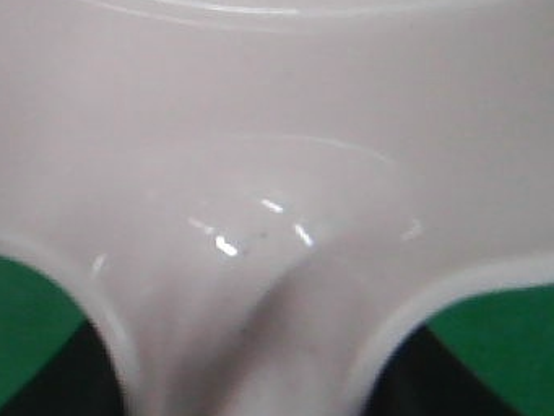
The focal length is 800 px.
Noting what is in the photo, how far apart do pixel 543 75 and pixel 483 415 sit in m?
0.055

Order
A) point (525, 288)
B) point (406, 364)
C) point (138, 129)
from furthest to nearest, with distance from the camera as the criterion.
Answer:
point (525, 288) > point (138, 129) > point (406, 364)

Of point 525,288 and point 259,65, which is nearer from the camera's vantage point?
point 259,65

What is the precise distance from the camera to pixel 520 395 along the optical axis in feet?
0.692

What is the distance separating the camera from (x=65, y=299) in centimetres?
20.1

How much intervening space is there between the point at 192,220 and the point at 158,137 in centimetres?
1.3

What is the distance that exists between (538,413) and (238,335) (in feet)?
0.433

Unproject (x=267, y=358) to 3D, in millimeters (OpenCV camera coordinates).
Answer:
(-1, 18, 100)

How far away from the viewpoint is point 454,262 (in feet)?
0.372

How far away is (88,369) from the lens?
89mm

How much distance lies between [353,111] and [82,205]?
0.042 meters

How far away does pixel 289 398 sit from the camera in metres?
0.097

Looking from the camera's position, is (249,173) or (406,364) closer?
(406,364)

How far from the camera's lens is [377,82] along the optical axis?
0.387 ft

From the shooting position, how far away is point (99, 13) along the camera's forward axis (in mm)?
125

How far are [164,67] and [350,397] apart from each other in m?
0.055

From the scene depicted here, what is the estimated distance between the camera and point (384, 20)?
0.123 m

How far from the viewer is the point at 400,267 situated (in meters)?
0.110

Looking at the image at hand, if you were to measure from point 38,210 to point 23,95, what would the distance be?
19mm

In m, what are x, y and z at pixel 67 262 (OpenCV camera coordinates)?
(-0.031, 0.008, 0.120)

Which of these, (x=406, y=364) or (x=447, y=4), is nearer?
(x=406, y=364)

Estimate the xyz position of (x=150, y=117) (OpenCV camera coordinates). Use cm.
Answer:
(-1.9, -1.3, 11.6)

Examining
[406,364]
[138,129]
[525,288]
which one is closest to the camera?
[406,364]
